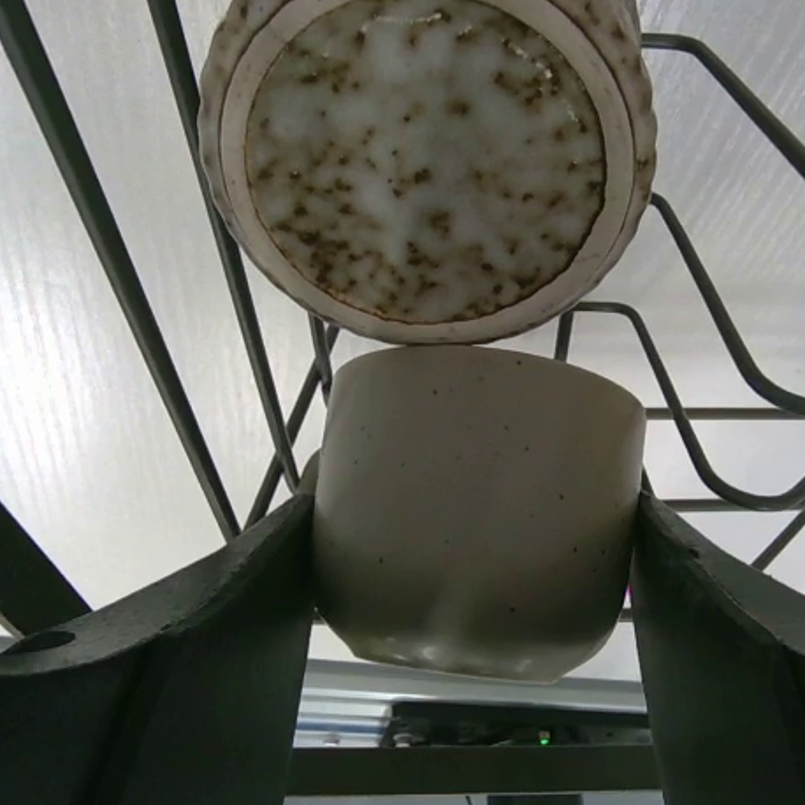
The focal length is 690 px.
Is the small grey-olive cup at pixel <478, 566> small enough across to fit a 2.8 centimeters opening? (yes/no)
No.
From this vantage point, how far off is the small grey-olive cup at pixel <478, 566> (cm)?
~10.9 centimeters.
